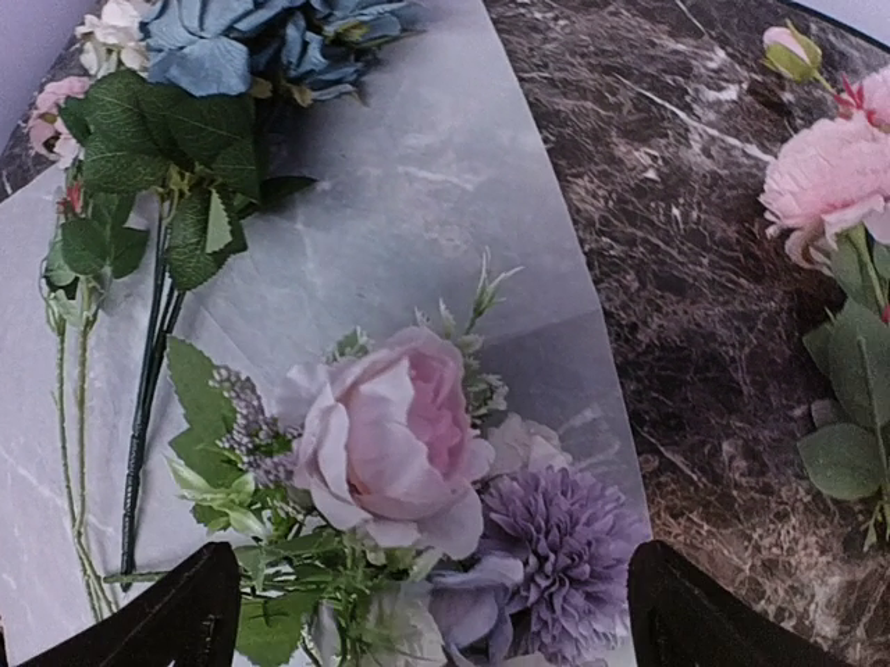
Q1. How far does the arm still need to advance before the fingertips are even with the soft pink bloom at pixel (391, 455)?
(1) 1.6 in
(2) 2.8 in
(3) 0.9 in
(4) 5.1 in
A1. 3

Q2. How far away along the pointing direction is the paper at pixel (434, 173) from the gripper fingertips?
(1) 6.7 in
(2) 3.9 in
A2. 1

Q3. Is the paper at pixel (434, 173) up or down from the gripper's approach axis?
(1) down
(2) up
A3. 2

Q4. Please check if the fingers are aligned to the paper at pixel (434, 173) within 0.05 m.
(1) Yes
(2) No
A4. 2

